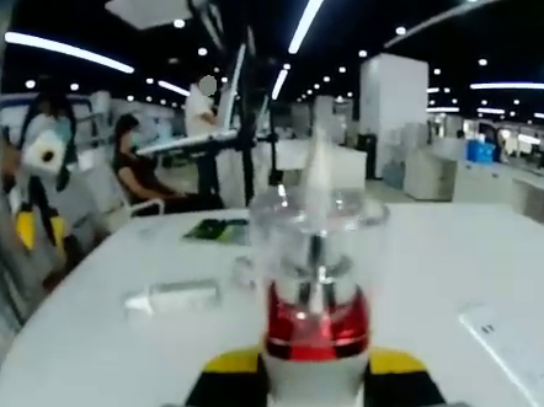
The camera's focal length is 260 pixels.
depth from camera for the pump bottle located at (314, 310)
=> 7.3 cm
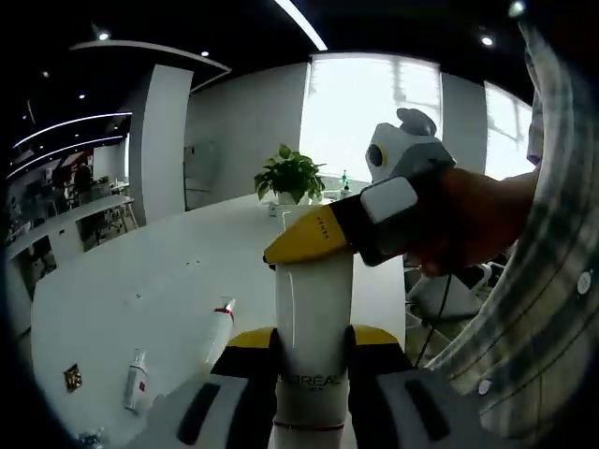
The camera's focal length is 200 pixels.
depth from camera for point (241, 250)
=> 63.9 cm
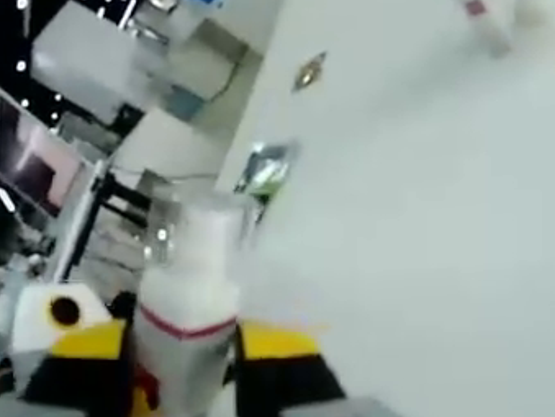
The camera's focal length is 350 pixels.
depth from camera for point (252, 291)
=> 35.7 cm
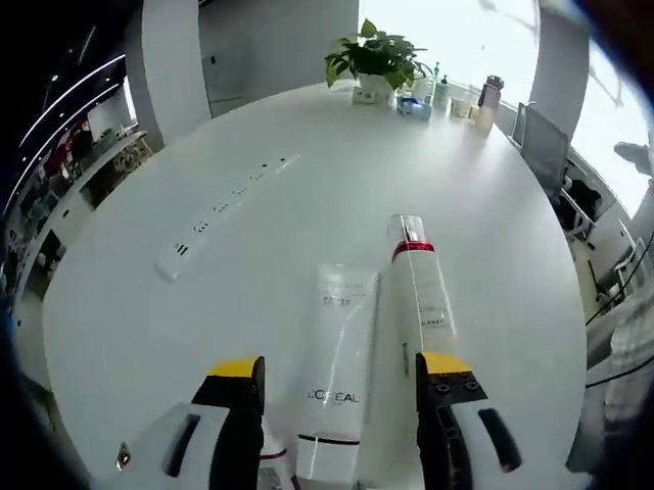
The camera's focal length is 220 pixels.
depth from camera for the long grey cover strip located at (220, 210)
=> 26.7 cm
